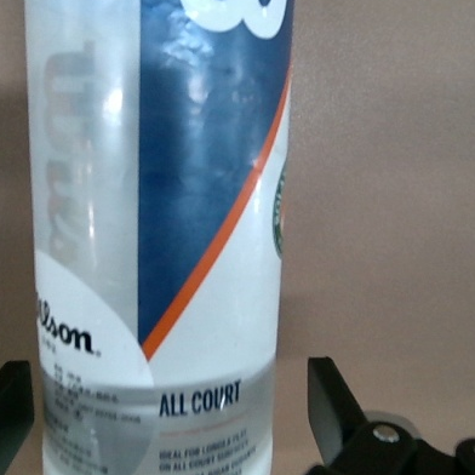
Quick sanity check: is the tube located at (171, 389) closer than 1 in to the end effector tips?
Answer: Nope
